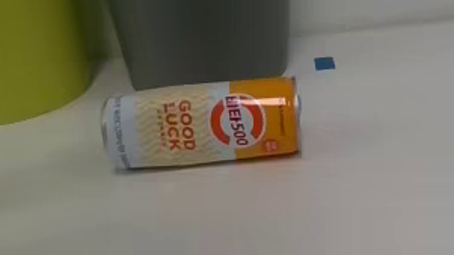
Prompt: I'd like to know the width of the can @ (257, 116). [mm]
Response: 52 millimetres

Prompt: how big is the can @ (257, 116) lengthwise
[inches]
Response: 5.1 inches

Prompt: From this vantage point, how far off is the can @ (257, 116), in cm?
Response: 38.8 centimetres

